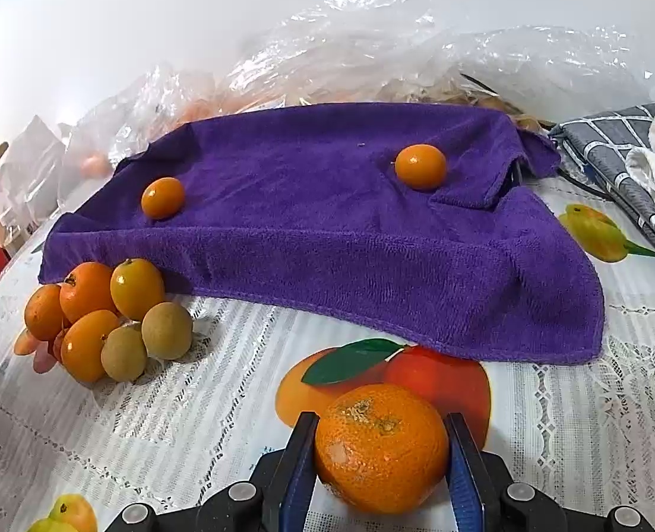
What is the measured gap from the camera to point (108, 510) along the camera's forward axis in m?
0.106

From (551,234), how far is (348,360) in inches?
3.89

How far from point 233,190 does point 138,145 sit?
8.28 inches

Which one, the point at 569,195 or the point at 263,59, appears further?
the point at 263,59

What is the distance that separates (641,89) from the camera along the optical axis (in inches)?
8.45

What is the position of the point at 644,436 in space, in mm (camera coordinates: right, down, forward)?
(119, 60, 88)

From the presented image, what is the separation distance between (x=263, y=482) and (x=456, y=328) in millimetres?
90

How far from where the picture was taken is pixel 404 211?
211 millimetres

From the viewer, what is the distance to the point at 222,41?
0.419 meters

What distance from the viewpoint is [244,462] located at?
118 mm

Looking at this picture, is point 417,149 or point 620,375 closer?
point 620,375

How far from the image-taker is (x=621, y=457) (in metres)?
0.086

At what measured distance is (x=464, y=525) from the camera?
0.065m

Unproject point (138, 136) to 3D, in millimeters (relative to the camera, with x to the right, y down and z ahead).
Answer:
(-234, -165, 387)

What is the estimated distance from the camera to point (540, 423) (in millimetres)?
107

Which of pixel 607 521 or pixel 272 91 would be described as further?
pixel 272 91

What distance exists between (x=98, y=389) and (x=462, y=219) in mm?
219
